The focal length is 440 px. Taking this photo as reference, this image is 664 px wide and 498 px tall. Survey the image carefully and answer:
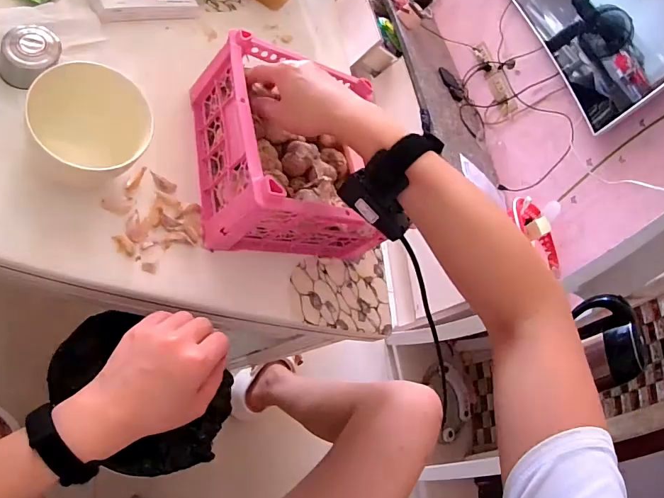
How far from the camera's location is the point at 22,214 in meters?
0.31

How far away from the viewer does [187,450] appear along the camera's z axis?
0.51 meters

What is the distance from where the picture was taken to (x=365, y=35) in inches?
63.86

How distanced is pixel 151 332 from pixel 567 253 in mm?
1524

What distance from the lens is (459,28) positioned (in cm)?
196.4

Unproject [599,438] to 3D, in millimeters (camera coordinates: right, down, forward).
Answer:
(162, 114, 206)

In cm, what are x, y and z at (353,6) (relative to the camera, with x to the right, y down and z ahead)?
(12.3, -106.2, 171.0)

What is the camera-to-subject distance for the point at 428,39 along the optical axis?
5.940 feet

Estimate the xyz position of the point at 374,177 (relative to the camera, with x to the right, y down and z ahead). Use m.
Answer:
(0.033, -0.055, 0.336)

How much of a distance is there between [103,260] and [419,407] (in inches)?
16.35

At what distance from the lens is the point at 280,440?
0.83 meters

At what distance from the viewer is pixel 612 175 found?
128.7 cm

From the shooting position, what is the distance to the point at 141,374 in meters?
0.27

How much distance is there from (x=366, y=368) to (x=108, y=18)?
1102 mm

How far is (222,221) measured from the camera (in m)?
0.41
